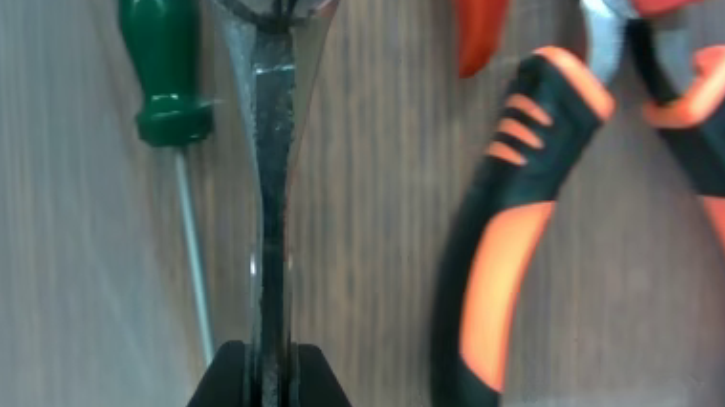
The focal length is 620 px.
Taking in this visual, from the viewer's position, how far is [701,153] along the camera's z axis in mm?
127

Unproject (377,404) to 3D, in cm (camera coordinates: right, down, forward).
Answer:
(0.3, 4.5, 14.8)

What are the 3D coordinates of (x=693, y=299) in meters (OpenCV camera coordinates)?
(0.070, 0.020, 0.148)

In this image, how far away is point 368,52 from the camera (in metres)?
0.13

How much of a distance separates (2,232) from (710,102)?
151mm

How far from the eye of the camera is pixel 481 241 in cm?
12.8

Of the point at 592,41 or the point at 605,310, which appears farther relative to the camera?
the point at 605,310

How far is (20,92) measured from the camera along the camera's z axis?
13.1 centimetres

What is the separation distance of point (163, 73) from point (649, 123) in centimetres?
10.3

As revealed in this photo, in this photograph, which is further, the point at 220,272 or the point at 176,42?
the point at 220,272

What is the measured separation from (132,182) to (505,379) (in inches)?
3.74

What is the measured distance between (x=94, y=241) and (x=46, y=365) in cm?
3.3

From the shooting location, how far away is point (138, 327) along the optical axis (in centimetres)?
14.2

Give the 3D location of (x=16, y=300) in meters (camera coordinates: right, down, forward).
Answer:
(-0.082, 0.024, 0.139)

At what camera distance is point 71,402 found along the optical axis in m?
0.14

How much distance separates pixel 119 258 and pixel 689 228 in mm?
126

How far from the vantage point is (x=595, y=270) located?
146 millimetres

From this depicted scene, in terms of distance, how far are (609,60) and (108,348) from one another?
12.5 centimetres

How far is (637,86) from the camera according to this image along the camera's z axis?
13.9 centimetres

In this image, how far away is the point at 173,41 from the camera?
0.12 metres
